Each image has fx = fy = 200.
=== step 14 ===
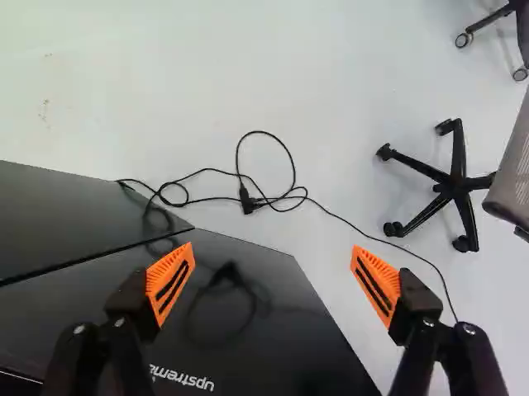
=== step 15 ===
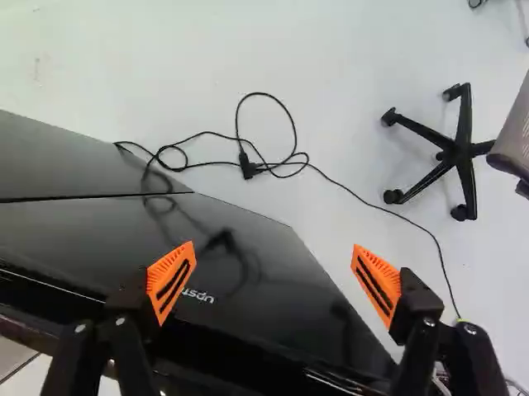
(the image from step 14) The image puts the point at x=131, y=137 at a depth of 905 mm.
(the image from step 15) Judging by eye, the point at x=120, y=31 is 833 mm from the camera.
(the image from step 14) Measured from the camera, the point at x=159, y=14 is 918 mm away.
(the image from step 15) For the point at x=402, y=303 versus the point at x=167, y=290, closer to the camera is the point at x=402, y=303.
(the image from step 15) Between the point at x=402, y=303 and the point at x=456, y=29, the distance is 1511 mm.
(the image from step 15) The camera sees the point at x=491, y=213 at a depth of 1016 mm.
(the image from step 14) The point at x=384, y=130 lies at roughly 978 mm from the camera.
